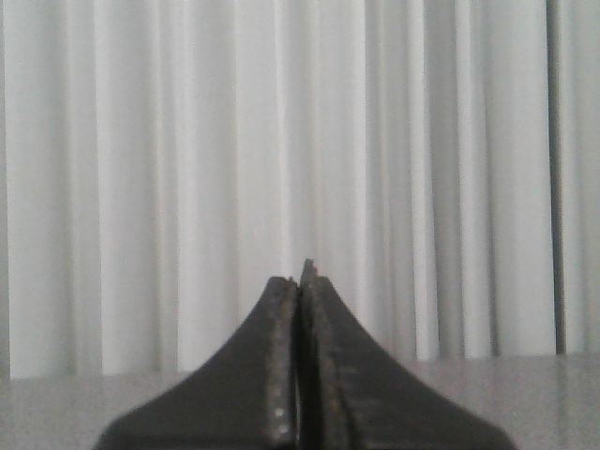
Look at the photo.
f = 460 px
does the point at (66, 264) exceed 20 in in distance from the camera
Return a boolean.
True
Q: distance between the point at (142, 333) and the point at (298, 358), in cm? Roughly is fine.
Just about 76 cm.
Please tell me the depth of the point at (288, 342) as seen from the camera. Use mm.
86 mm, roughly.
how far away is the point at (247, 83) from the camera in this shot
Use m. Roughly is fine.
Close to 0.80 m.
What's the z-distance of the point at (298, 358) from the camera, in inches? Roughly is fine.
The point at (298, 358) sits about 4 in away.
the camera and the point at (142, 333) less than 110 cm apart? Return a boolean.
True
